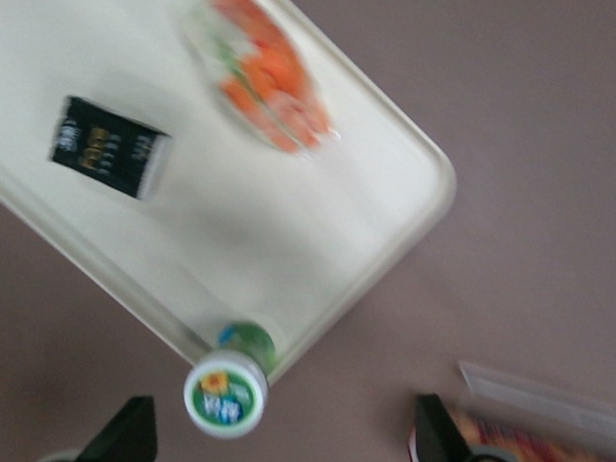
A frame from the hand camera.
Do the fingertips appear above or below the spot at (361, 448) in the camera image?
Above

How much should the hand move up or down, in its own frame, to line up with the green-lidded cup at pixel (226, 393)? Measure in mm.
Down: 65 mm

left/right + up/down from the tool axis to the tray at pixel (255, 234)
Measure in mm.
Left: 42 mm, up: 35 mm

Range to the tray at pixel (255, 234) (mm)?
Roughly 366 mm

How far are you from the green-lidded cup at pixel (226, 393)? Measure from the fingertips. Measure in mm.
Roughly 162 mm

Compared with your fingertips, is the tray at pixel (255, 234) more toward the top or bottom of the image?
Top

